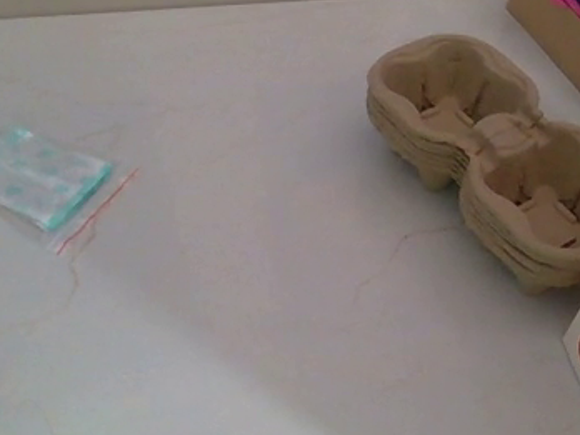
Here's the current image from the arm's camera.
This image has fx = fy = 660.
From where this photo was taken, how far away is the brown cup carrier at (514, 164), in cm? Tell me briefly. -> 41.5 centimeters.
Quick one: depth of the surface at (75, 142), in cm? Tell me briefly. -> Roughly 52.0 centimeters.
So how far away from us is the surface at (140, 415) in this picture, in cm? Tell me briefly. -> Approximately 37.4 centimeters.
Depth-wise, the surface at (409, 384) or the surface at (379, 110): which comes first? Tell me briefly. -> The surface at (409, 384) is closer to the camera.
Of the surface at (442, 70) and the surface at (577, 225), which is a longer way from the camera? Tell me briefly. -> That would be the surface at (442, 70).
